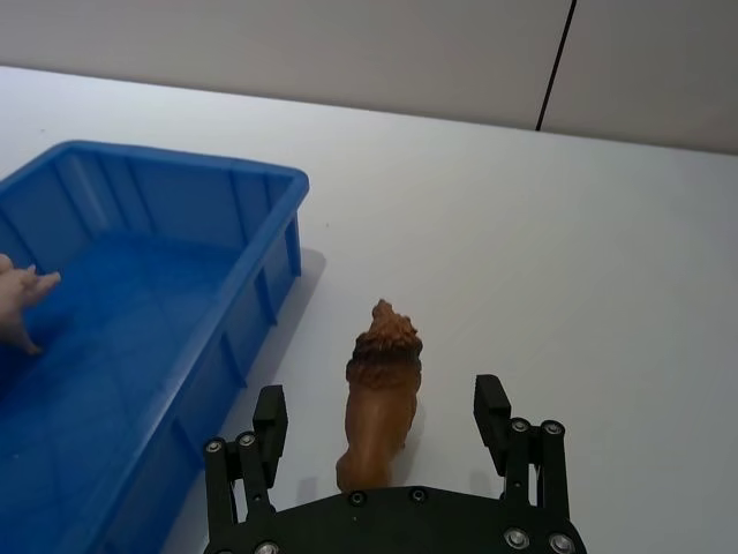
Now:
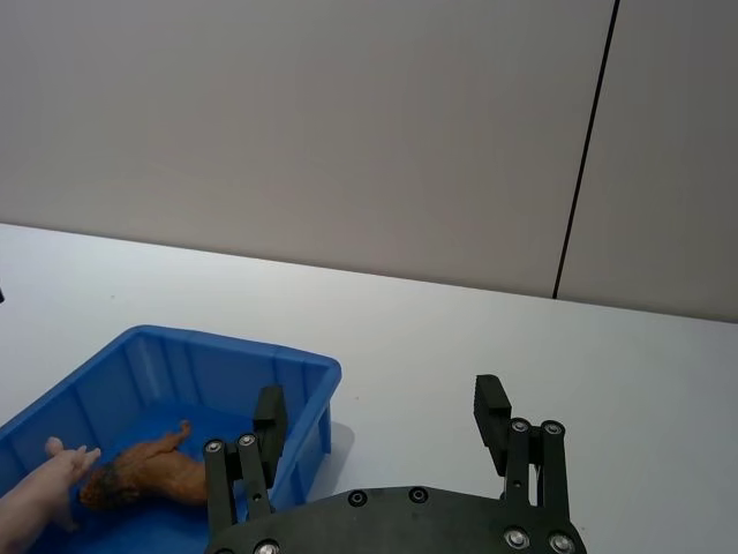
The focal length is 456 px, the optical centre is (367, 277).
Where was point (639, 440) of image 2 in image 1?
[616, 260]
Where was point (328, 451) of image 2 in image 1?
[298, 274]
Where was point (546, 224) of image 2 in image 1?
[536, 40]
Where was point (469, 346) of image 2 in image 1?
[447, 176]
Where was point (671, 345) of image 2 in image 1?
[655, 175]
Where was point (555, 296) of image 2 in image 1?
[539, 127]
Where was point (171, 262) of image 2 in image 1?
[109, 96]
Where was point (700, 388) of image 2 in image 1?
[679, 213]
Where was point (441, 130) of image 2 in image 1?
out of view
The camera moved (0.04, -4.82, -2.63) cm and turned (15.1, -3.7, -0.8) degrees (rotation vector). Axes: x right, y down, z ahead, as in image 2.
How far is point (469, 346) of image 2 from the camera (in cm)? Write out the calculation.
Same point in image 1: (447, 176)
Lens distortion: small
Without the rotation = (447, 176) rotated by (-15.1, 3.7, 0.8) degrees = (476, 299)
Disparity in y = 299 - 346 = -47 px
Pixels from centre = 299 - 277 = 22 px
Depth = (focal length · move down - pixels from centre · move ahead) / disparity = (456 · (-4.82) - 22 · (-2.63)) / (-47) = (-2197.92 - (-57.86)) / (-47) = -2140.06 / (-47) = 45.5 cm
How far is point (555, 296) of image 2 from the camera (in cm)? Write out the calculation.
Same point in image 1: (539, 127)
Lens distortion: small
Without the rotation = (539, 127) rotated by (-15.1, 3.7, 0.8) degrees = (565, 253)
Disparity in y = 253 - 296 = -43 px
Pixels from centre = 253 - 277 = -24 px
Depth = (focal length · move down - pixels from centre · move ahead) / disparity = (456 · (-4.82) - (-24) · (-2.63)) / (-43) = (-2197.92 - 63.12) / (-43) = -2261.04 / (-43) = 52.6 cm
